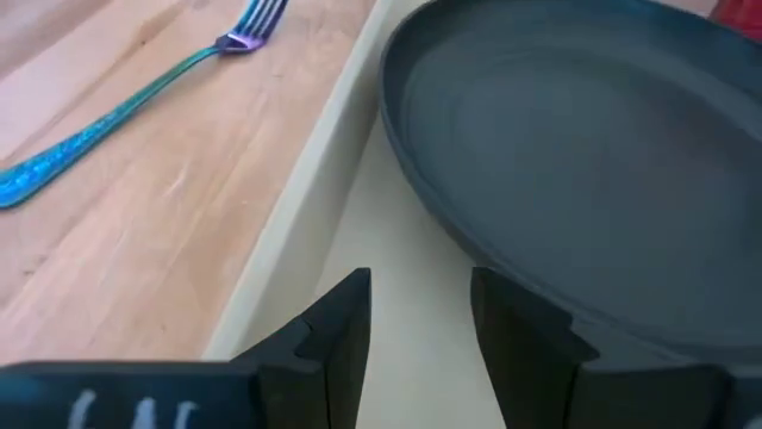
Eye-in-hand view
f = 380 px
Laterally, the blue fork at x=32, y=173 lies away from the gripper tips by 17 centimeters left.
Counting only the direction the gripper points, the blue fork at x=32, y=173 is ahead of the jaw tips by 7 centimeters.
